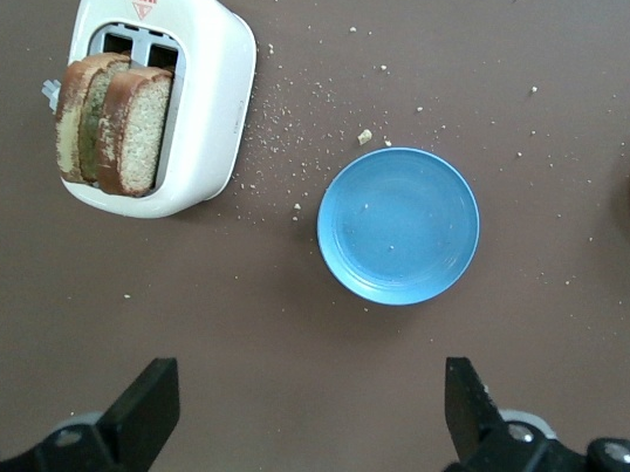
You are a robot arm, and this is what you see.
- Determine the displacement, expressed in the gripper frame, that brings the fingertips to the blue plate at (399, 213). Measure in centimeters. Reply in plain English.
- To get to the blue plate: 8.1 cm right, 0.5 cm up and 40.6 cm forward.
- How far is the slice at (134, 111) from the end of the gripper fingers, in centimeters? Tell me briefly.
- Distance is 26.7 cm.
